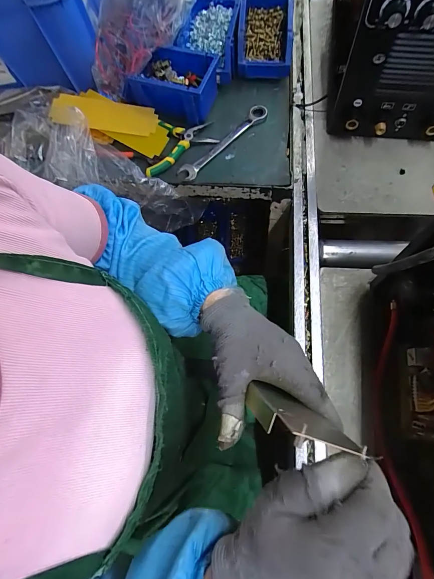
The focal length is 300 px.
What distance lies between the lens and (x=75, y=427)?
0.691ft

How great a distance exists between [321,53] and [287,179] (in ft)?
1.318

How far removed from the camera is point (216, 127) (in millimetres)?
549

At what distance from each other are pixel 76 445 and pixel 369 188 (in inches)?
20.83

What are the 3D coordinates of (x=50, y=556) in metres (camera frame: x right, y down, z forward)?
(-0.093, 0.150, 0.192)

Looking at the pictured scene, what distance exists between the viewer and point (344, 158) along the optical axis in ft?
1.690

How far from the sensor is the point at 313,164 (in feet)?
1.724

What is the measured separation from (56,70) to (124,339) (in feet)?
1.838

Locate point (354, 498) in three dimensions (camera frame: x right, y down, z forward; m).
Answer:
(0.081, 0.122, 0.179)

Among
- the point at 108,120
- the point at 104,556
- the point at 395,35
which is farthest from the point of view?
the point at 108,120

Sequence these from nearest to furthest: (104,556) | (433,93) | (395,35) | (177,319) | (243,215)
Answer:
(104,556)
(177,319)
(395,35)
(433,93)
(243,215)

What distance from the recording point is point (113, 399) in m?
0.235

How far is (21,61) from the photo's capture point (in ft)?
1.750

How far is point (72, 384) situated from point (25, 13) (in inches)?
22.87

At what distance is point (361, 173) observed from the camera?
502mm

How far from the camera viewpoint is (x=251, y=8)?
55.8 centimetres

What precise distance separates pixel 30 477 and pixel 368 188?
553 millimetres

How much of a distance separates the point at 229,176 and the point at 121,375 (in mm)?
386

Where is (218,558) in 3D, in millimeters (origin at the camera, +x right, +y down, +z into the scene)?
(3, 175, 212)

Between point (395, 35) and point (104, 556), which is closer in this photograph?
point (104, 556)

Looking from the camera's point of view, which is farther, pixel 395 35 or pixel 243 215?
pixel 243 215

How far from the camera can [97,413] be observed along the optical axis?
0.224 m

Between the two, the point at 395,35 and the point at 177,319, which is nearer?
the point at 177,319
